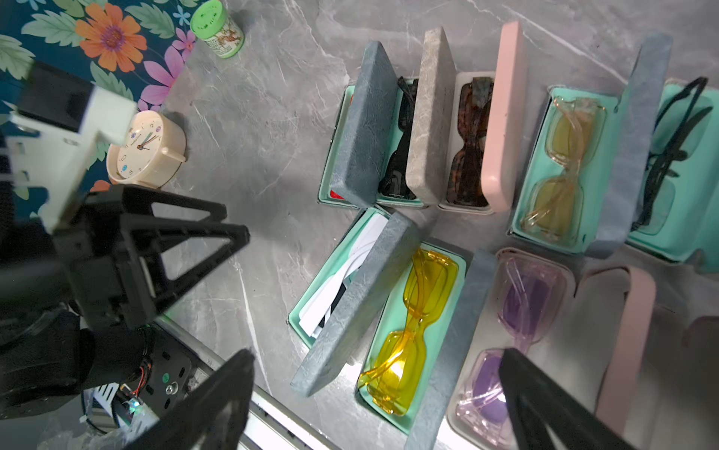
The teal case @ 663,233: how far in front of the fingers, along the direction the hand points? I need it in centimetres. I'd say 12.4 centimetres.
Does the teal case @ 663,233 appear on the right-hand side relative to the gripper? yes
